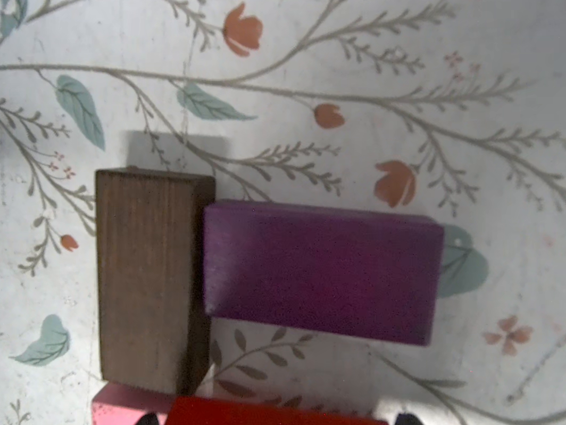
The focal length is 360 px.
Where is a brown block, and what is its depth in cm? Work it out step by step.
Location: (147, 276)
Edges: (97, 279), (201, 283)
Size in pixels = sqrt((201 - 97)^2 + (283 - 279)^2) = 104 px
Real size: about 3.0 cm
Distance = focal length * real size / size in pixels = 360 * 3.0 / 104 = 10.4 cm
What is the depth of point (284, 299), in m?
0.093
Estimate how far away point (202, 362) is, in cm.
11.1
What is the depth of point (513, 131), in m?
0.088
